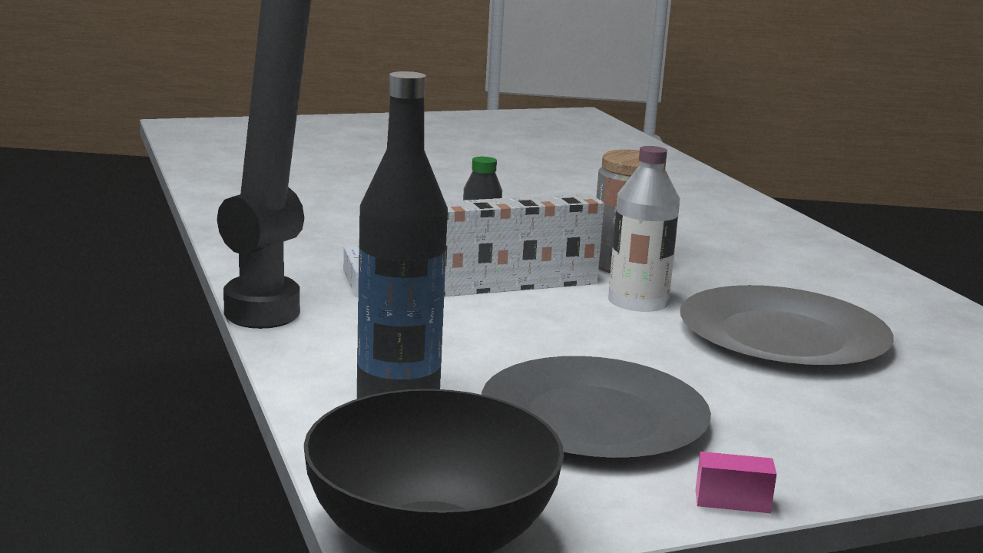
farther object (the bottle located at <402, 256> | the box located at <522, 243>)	The box.
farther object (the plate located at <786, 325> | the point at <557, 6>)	The point at <557, 6>.
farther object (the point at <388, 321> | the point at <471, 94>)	The point at <471, 94>.
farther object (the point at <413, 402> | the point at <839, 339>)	The point at <839, 339>.
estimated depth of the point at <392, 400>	38.1 inches.
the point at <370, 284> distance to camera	41.3 inches.
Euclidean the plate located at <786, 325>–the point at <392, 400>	21.6 inches.
